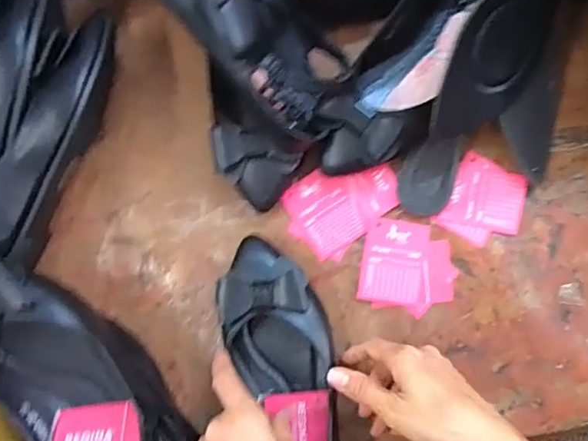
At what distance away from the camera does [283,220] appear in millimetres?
483

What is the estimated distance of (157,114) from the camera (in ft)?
1.723

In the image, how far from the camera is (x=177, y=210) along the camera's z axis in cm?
50.5

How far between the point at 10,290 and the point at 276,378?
0.210 m

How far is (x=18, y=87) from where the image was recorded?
467 mm

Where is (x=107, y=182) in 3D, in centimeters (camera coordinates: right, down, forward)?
(-16.4, -3.2, 52.0)

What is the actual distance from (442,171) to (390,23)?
13.5 cm

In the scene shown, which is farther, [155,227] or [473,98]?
[155,227]

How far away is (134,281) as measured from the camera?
505mm

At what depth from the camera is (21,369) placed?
0.447m

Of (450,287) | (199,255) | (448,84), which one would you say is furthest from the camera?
(199,255)

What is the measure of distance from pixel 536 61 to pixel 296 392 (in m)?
0.355

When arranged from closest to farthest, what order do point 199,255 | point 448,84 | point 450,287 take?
1. point 448,84
2. point 450,287
3. point 199,255

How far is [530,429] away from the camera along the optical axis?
0.412 meters

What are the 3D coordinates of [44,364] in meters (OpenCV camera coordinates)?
(-0.192, 0.117, 0.451)

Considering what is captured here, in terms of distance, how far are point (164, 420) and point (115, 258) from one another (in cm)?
16.4

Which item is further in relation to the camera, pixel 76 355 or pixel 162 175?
pixel 162 175

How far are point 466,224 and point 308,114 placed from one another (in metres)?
0.170

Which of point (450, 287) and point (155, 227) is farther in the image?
point (155, 227)

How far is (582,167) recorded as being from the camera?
0.442m

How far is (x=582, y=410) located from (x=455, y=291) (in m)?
0.152

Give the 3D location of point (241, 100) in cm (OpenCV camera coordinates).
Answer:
(-3.8, -9.8, 45.1)

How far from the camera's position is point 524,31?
404 millimetres
